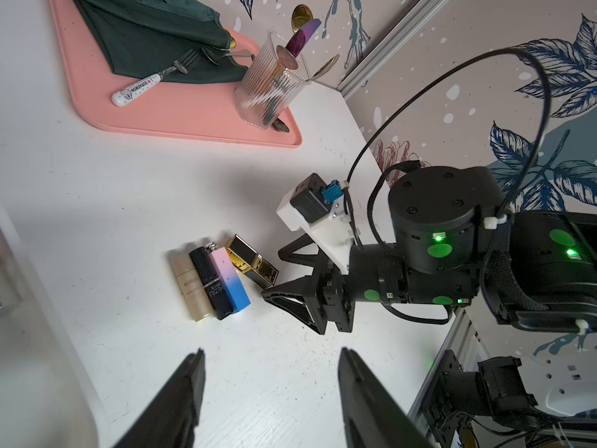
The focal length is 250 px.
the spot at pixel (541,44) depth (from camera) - 604 mm
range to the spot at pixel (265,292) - 295 mm
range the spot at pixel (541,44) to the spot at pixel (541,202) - 327 mm
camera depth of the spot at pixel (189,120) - 346 mm
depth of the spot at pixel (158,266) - 248 mm
